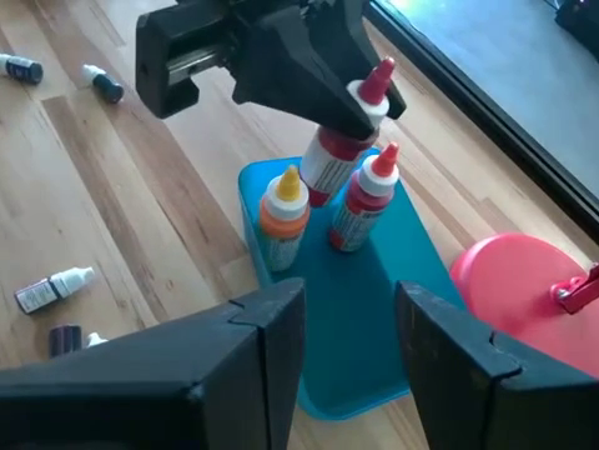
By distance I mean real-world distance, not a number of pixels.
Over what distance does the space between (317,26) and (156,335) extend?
0.23 metres

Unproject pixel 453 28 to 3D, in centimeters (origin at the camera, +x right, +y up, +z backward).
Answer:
(86.4, 110.1, -221.6)

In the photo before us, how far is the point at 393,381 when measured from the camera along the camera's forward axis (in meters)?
0.31

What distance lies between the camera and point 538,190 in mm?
441

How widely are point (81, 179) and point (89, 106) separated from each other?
0.08 m

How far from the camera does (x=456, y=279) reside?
0.34 metres

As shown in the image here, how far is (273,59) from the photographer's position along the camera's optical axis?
0.665 ft

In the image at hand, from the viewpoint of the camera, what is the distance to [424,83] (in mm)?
500

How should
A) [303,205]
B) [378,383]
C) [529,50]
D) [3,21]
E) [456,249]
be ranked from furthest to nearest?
[529,50] > [3,21] > [456,249] > [378,383] > [303,205]

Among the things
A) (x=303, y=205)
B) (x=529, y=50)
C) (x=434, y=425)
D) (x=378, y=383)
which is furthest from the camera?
(x=529, y=50)

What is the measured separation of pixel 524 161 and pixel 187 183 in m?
0.37

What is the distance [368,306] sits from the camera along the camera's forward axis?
338mm

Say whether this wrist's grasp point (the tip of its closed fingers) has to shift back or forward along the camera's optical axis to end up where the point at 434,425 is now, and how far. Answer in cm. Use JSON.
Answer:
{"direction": "back", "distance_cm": 2.9}

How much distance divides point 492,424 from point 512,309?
30.9 cm

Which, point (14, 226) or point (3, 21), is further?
point (3, 21)

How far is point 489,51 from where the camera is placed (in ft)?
7.12

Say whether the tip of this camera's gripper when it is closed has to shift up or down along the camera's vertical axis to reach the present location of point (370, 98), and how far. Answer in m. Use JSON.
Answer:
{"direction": "up", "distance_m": 0.087}

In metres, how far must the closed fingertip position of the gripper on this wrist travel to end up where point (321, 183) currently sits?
0.16

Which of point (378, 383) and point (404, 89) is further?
point (404, 89)

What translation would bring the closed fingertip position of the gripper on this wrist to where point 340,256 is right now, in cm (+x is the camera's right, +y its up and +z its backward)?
(2.1, -1.0, -25.2)

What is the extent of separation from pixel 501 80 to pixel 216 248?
2.19m

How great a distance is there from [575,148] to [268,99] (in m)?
2.16

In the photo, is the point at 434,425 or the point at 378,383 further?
the point at 378,383

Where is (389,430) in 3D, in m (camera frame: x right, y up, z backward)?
(0.066, -0.149, -0.291)

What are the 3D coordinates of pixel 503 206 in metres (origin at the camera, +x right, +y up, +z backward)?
(0.217, 0.019, -0.420)

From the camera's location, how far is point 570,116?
2.00m

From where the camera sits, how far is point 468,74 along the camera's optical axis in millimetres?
2017
